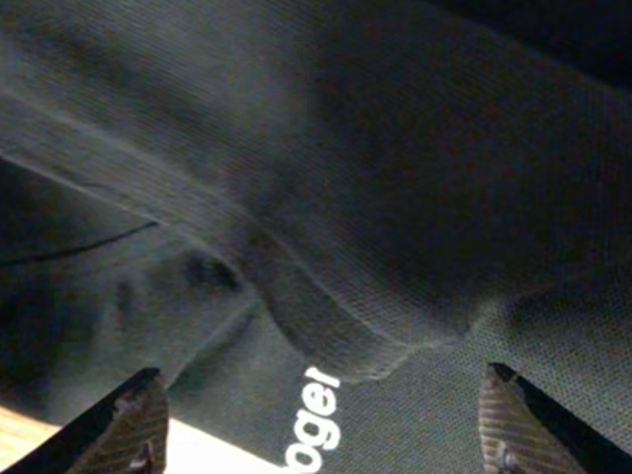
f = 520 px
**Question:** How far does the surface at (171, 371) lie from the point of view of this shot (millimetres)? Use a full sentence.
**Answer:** In camera coordinates, the surface at (171, 371) has a depth of 136 mm.

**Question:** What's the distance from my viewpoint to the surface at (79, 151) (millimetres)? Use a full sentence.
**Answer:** The camera is separated from the surface at (79, 151) by 106 mm.

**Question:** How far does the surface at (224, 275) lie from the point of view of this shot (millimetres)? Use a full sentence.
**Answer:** Judging by eye, the surface at (224, 275) is 127 mm from the camera.

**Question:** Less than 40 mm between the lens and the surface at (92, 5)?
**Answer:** Nope.

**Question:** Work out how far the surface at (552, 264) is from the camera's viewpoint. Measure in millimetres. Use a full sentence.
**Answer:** In this image, the depth of the surface at (552, 264) is roughly 97 mm.

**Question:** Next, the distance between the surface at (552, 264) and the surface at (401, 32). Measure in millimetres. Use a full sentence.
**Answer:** From the surface at (552, 264) to the surface at (401, 32) it is 51 mm.

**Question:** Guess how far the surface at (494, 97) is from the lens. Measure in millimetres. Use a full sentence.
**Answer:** Seen from the camera, the surface at (494, 97) lies at a depth of 90 mm.

